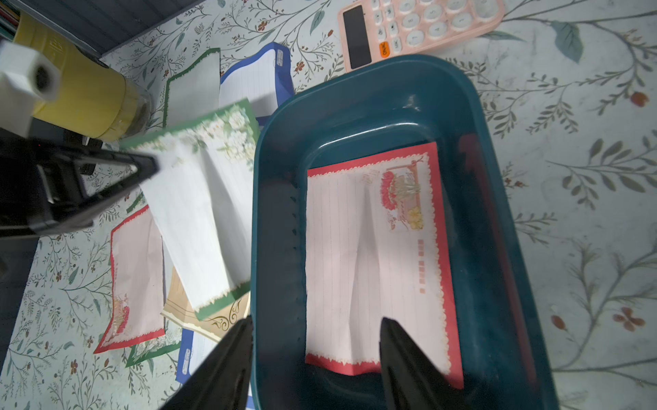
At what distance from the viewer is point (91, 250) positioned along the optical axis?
39.1 cm

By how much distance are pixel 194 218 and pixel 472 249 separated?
24.0 cm

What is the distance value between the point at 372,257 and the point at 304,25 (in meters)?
0.285

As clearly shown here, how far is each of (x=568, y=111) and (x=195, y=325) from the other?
38.5 cm

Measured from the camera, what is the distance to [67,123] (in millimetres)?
331

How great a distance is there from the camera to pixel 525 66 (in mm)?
188

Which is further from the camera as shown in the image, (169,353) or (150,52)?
(150,52)

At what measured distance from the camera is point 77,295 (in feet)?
1.246

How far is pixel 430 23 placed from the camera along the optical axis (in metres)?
0.216

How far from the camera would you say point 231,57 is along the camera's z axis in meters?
0.345

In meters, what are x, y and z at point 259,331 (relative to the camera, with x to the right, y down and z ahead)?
(-0.041, 0.085, 0.161)

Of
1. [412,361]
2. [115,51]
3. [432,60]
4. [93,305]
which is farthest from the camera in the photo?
[115,51]

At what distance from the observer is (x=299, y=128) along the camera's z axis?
0.705ft

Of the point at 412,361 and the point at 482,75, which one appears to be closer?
the point at 412,361

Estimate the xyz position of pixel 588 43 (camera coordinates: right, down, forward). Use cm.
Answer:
(20.5, -11.2, 17.5)

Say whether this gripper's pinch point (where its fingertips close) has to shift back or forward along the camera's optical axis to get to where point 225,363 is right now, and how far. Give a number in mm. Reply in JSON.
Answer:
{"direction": "back", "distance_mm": 28}

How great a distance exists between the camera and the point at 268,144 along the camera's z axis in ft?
0.660

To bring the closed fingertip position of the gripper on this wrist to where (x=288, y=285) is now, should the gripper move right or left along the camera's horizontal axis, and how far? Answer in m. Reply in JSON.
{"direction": "left", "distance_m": 0.026}

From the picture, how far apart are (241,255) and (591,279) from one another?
0.266 metres

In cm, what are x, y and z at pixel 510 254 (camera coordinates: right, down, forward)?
(9.7, 2.5, 11.6)

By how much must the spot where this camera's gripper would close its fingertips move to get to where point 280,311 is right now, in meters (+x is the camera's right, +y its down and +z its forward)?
(-0.031, 0.031, 0.088)

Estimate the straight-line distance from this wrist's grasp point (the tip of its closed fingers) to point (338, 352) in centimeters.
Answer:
11.6

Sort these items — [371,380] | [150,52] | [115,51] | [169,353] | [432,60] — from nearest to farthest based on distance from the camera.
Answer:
1. [432,60]
2. [371,380]
3. [169,353]
4. [150,52]
5. [115,51]

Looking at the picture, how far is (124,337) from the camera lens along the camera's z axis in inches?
12.09

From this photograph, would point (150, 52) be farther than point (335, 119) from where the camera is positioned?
Yes

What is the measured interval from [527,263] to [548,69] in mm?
144

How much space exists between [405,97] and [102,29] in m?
0.704
